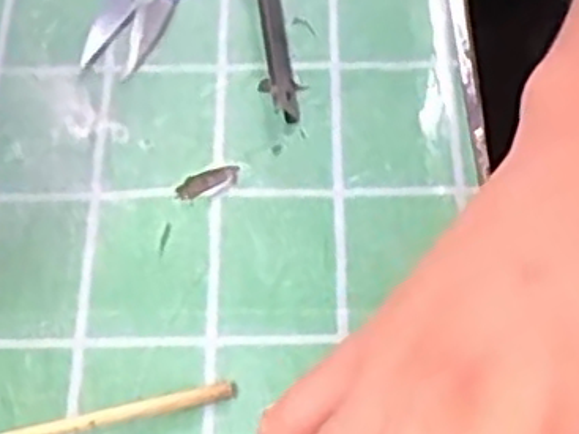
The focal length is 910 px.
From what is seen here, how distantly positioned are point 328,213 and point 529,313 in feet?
0.341

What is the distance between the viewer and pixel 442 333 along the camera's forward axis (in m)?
0.203

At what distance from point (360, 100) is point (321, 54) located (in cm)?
2.3

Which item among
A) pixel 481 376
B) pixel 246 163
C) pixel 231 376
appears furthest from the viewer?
pixel 246 163

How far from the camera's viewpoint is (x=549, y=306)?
0.190 m

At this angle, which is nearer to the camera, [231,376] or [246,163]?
[231,376]

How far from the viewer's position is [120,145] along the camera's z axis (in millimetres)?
299

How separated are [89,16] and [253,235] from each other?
10.2cm

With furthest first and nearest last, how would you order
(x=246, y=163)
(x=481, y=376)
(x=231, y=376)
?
(x=246, y=163) > (x=231, y=376) > (x=481, y=376)

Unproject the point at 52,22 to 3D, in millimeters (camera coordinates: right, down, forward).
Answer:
(-82, -68, 318)

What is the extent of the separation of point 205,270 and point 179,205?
23 mm

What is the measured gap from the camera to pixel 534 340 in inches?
7.32

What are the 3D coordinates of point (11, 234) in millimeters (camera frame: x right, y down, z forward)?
(-87, 5, 290)

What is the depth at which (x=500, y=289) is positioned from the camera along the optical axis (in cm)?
19.9

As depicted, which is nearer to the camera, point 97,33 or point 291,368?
point 291,368

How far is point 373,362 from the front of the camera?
0.711 ft

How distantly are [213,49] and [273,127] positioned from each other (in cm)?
3.8

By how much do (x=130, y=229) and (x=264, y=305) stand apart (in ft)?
0.160

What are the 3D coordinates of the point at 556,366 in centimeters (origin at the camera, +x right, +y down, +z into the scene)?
(5.3, 3.0, 18.2)

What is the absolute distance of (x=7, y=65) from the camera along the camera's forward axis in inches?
12.39

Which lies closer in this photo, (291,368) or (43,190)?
(291,368)

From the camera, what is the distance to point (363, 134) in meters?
0.296

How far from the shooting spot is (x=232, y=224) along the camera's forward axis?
284mm
